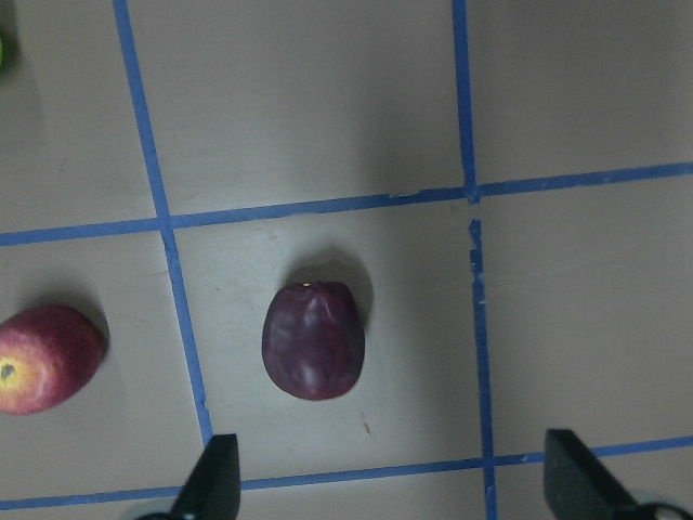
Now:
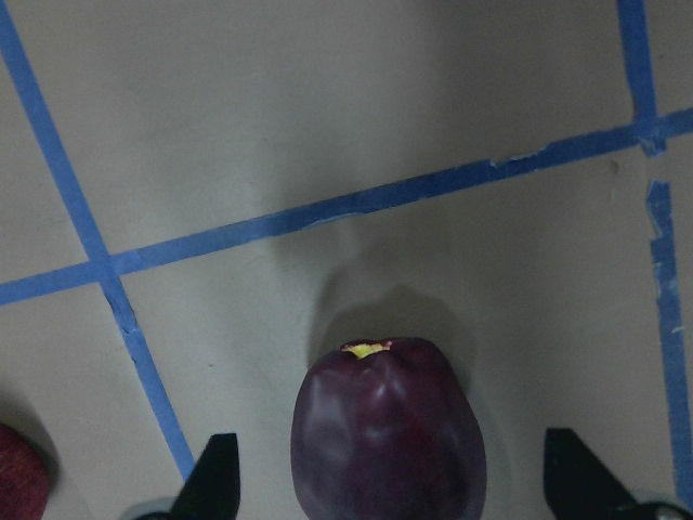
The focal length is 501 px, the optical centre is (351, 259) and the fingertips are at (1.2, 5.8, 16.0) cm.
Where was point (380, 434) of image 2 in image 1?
[312, 325]
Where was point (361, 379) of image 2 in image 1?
[305, 295]
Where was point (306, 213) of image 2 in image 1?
[288, 208]
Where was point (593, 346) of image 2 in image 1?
[437, 305]
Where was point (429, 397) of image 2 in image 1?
[339, 309]
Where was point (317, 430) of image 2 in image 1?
[281, 320]
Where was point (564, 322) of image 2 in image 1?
[422, 289]
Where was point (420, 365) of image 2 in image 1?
[337, 292]
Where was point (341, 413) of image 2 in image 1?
[292, 313]
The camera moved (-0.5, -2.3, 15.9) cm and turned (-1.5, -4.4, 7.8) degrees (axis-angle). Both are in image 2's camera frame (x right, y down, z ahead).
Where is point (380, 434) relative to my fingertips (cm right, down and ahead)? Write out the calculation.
Match in image 1: (312, 325)
Lens distortion: small
With the camera's turn undone = (312, 325) rotated by (1.5, 4.4, -7.8) degrees = (359, 314)
Disparity in y = 314 − 434 = -120 px
Pixels from centre = 314 − 259 = 55 px
Depth = (focal length × move down − pixels from centre × move ahead) ÷ disparity = (501 × (-2.3) − 55 × 15.9) ÷ (-120) = (-1152.3 − 874.5) ÷ (-120) = -2026.8 ÷ (-120) = 16.9 cm
Right of the camera = (x − centre x) × depth ÷ focal length = (380 − 351) × 16.9 ÷ 501 = 1.0 cm
Down from the camera = (y − centre y) × depth ÷ focal length = (434 − 259) × 16.9 ÷ 501 = 5.9 cm
Offset = (right, down, depth) − fingertips = (1.0, 5.9, 16.9) − (1.2, 5.8, 16.0) = (-0.2, 0.1, 0.9) cm
Is that point where the fingertips would close? maybe
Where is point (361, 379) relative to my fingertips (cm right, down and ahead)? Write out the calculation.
Match in image 1: (305, 295)
Lens distortion: small
With the camera's turn undone = (305, 295) rotated by (1.5, 4.4, -7.8) degrees = (348, 285)
Disparity in y = 285 − 379 = -94 px
Pixels from centre = 285 − 259 = 26 px
Depth = (focal length × move down − pixels from centre × move ahead) ÷ disparity = (501 × (-2.3) − 26 × 15.9) ÷ (-94) = (-1152.3 − 413.4) ÷ (-94) = -1565.7 ÷ (-94) = 16.7 cm
Right of the camera = (x − centre x) × depth ÷ focal length = (361 − 351) × 16.7 ÷ 501 = 0.3 cm
Down from the camera = (y − centre y) × depth ÷ focal length = (379 − 259) × 16.7 ÷ 501 = 4.0 cm
Offset = (right, down, depth) − fingertips = (0.3, 4.0, 16.7) − (1.2, 5.8, 16.0) = (-0.9, -1.8, 0.7) cm
Is that point where the fingertips would close? maybe
